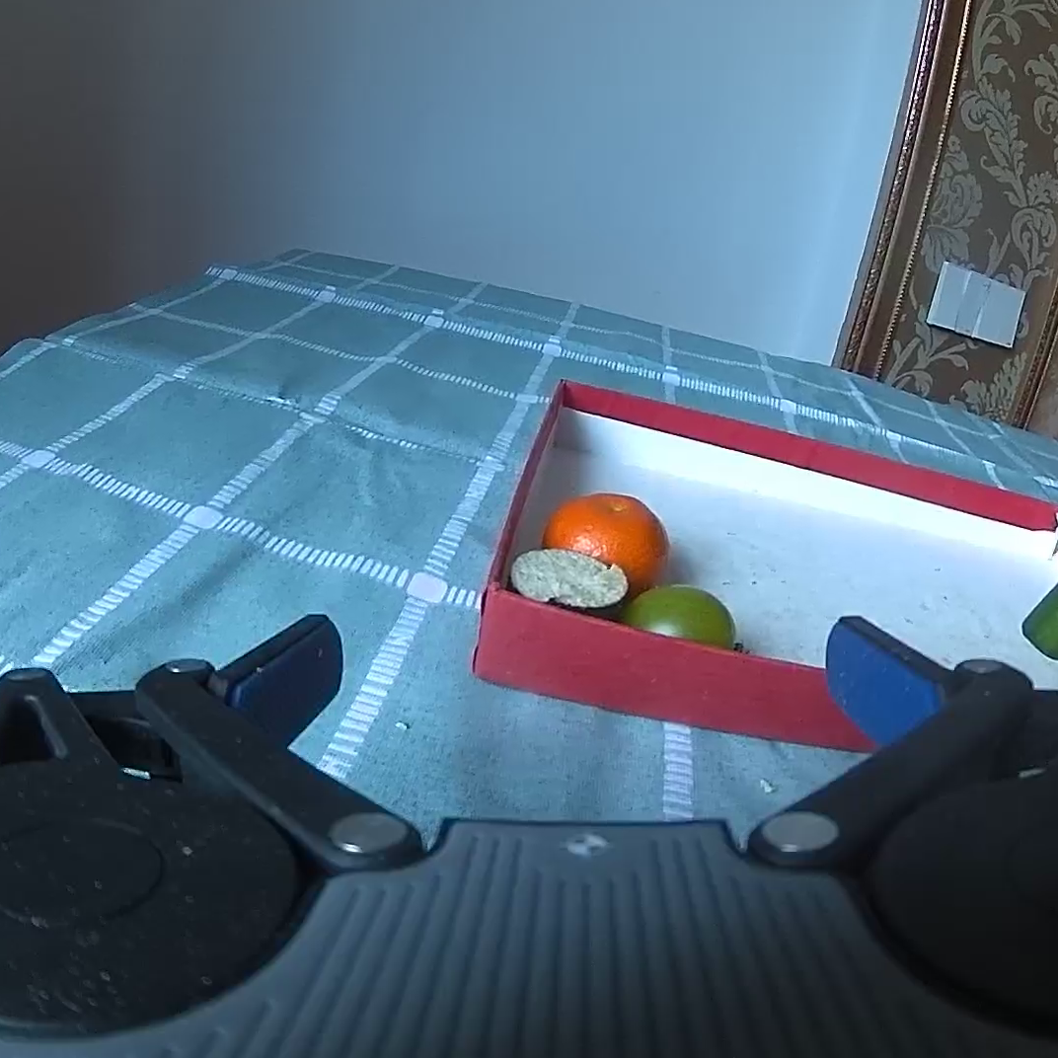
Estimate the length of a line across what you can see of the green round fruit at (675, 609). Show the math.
Physical size ≈ 3.1 cm
Endpoints: (632, 600), (733, 623)
Size in pixels = √((733 - 632)² + (623 - 600)²) = 104 px
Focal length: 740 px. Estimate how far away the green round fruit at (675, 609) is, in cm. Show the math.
Depth = focal length × physical size / size in pixels = 740 × 3.1 / 104 = 22.1 cm
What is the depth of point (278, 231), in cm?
80.8
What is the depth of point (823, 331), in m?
0.926
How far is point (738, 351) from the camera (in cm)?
66.9
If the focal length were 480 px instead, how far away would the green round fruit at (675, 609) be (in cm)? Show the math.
Depth = focal length × physical size / size in pixels = 480 × 3.1 / 104 = 14.3 cm
